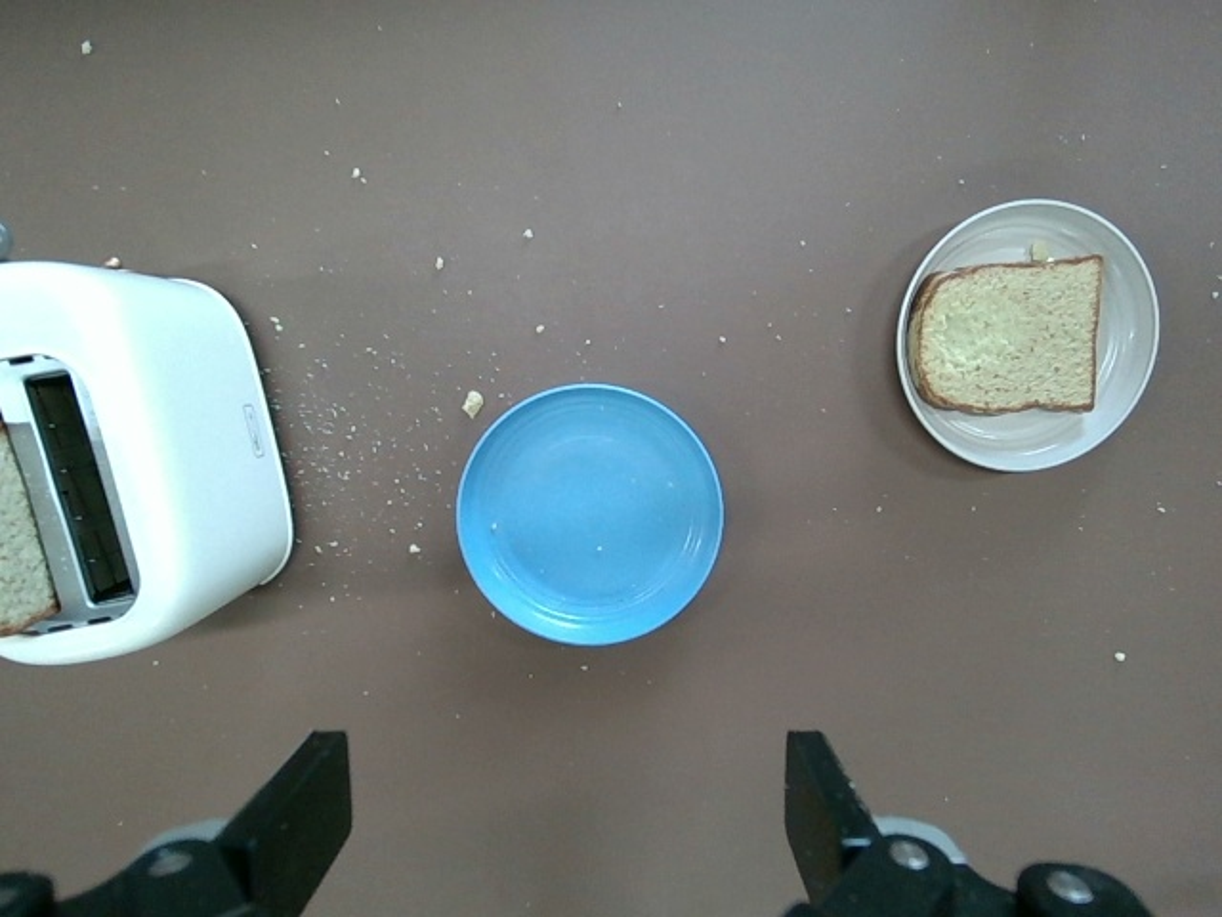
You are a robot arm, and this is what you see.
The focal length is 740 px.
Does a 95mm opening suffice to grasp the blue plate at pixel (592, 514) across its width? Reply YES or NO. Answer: NO.
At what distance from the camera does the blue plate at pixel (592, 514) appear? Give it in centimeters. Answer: 57
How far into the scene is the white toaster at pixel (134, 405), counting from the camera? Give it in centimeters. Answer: 40
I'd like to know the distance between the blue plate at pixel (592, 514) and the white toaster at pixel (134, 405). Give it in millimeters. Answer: 305
